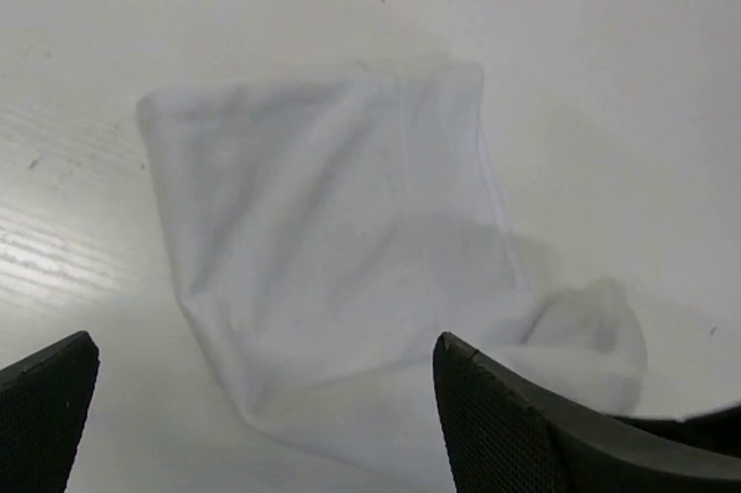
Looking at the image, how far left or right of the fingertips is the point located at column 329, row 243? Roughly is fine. Relative to the jaws, the side-to-side position of the point located at column 329, row 243 is 3 centimetres right.
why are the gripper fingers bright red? they aren't red, they're black
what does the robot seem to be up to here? probably folding or picking up fabric
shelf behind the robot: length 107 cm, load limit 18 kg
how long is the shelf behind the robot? 107 cm
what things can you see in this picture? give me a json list ["white cloth", "white tabletop", "black gripper fingers"]
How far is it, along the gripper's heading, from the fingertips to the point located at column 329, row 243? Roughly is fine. Along where the gripper points, the separation between its tips and the point located at column 329, row 243 is 14 centimetres.
